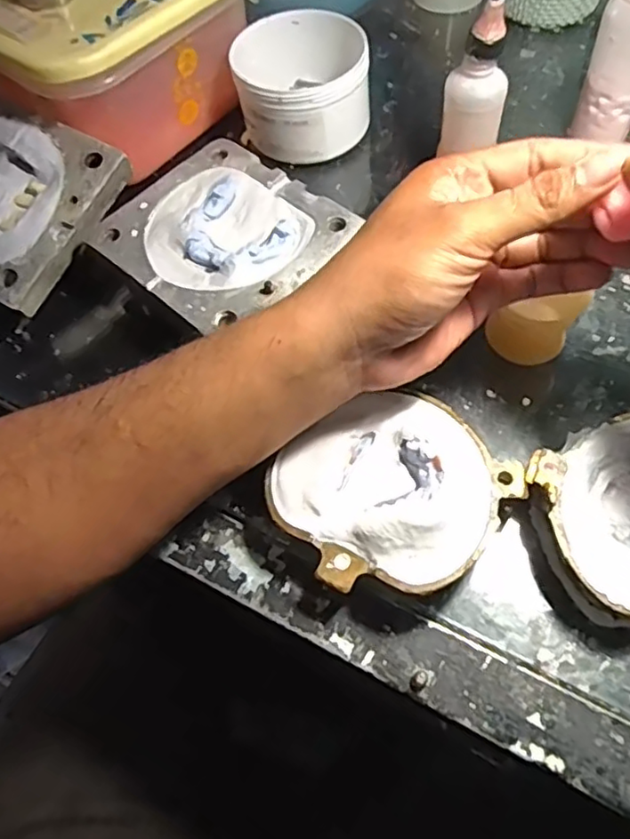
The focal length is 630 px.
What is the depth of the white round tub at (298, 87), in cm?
44.3
